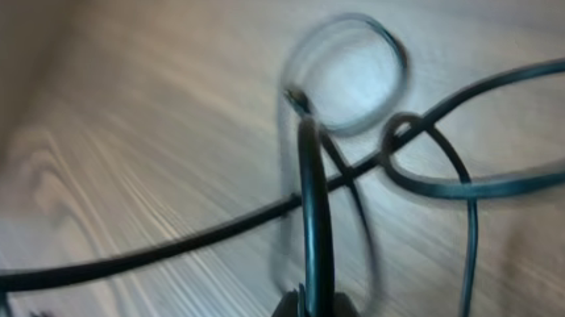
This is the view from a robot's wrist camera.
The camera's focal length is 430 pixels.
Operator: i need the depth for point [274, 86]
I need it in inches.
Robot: 16.8 inches
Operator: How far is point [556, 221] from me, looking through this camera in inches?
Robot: 9.5 inches
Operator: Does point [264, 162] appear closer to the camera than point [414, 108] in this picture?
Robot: no
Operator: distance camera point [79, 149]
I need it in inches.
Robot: 25.9 inches
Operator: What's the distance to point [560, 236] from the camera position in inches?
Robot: 9.3 inches
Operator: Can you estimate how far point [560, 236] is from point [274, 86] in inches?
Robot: 11.0 inches
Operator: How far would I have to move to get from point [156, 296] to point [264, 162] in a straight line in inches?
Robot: 7.4 inches
